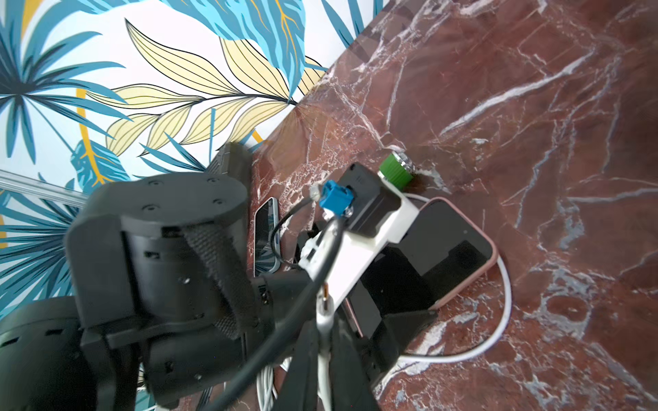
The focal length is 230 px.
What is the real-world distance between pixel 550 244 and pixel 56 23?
78.8cm

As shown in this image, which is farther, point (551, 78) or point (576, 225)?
point (551, 78)

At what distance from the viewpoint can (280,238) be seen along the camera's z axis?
0.444 m

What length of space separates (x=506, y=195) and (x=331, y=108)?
33.9 cm

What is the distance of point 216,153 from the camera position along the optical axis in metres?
0.686

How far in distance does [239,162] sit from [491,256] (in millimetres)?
580

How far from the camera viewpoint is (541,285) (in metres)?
0.178

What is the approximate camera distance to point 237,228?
4.28 inches

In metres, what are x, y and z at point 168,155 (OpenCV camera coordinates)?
(-0.448, -0.125, 0.667)

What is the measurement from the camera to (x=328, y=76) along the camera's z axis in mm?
514

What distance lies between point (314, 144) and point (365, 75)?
0.150 metres

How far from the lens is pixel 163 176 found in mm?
125

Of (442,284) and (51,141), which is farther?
(51,141)

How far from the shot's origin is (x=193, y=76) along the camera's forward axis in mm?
523

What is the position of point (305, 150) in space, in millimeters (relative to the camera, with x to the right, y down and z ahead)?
(-36, -99, 480)

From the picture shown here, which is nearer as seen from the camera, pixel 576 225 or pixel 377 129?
pixel 576 225

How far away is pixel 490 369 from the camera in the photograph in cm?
18.3

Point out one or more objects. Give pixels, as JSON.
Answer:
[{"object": "charging cable", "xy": [321, 315]}]
